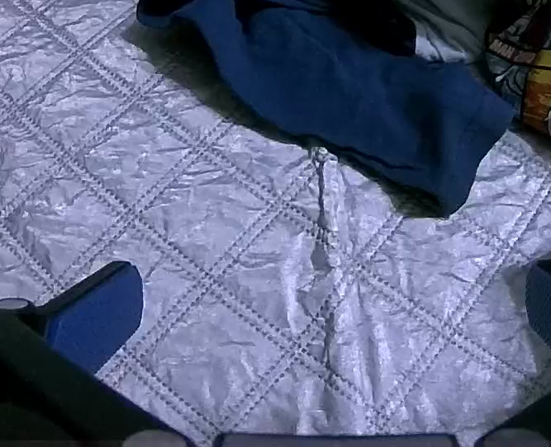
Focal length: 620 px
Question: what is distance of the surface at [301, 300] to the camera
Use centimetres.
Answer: 27.9 centimeters

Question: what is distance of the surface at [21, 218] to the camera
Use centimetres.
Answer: 29.9 centimeters

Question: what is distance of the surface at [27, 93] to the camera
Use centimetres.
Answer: 33.3 centimeters

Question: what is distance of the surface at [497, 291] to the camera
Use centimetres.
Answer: 27.6 centimeters

